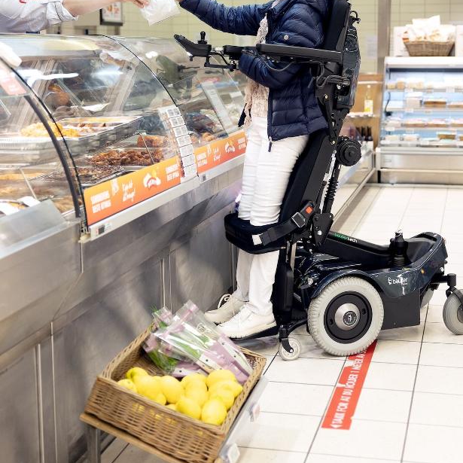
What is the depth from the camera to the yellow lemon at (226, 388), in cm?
270.9
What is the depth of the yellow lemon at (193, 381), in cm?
274.2
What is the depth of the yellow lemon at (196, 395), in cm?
266.2
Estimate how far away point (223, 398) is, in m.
2.652
